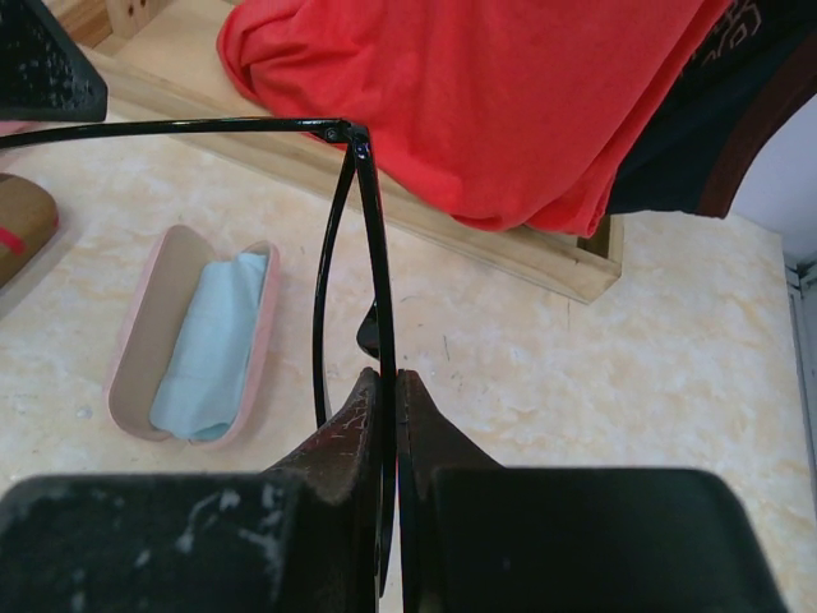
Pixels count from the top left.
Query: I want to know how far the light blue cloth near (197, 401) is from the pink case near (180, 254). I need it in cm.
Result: 11.1 centimetres
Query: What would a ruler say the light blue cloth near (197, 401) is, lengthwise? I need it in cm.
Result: 14.1 centimetres
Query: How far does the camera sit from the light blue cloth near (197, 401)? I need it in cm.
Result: 34.2 centimetres
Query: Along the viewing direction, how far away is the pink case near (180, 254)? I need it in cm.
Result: 37.2 centimetres
